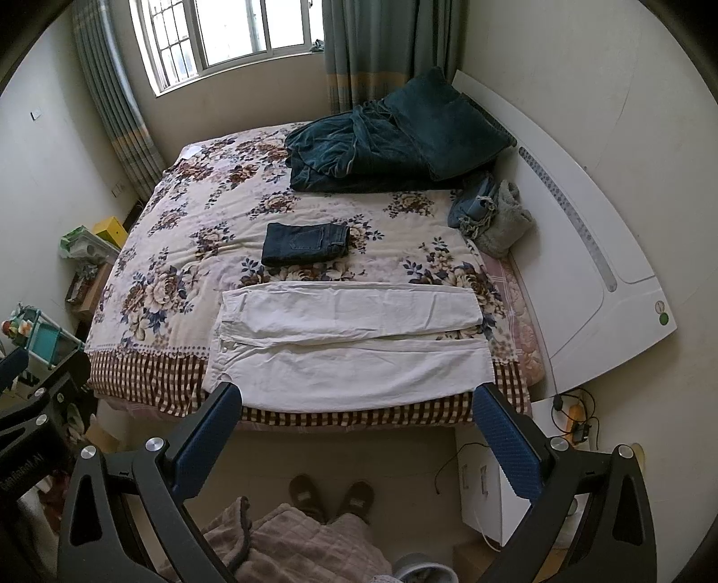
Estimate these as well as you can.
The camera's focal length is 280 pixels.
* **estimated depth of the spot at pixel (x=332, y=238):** 930 mm.
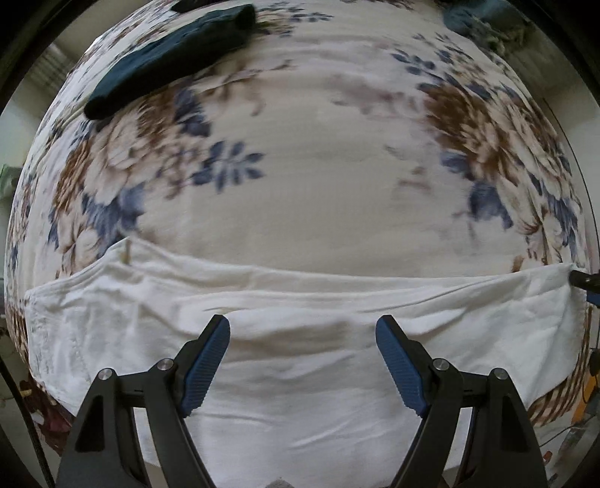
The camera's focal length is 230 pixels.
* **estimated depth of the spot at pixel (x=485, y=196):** 168 mm.
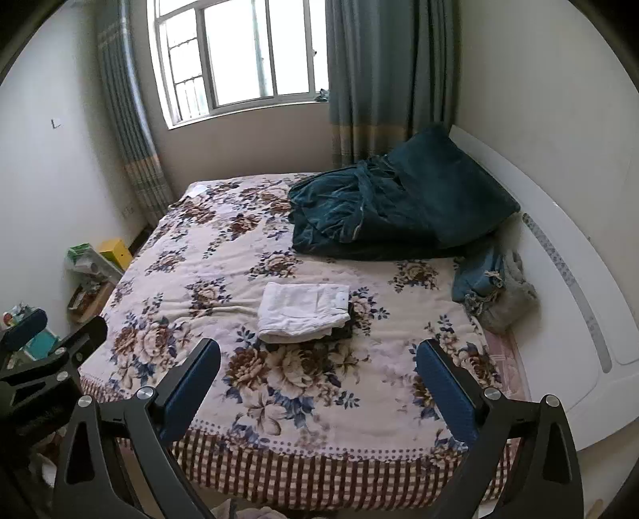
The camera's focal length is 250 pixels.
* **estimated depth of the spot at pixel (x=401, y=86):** 1175 mm.
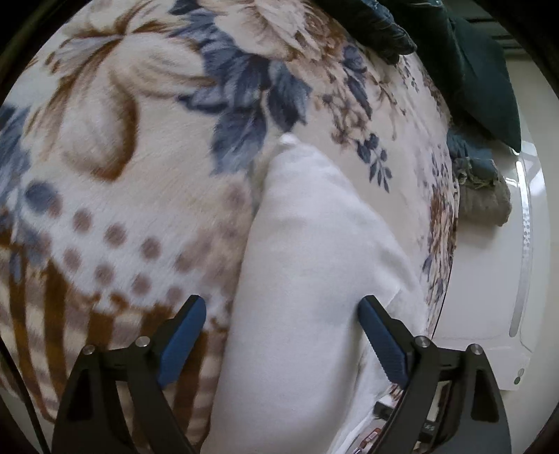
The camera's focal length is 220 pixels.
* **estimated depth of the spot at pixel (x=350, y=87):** 161 mm.
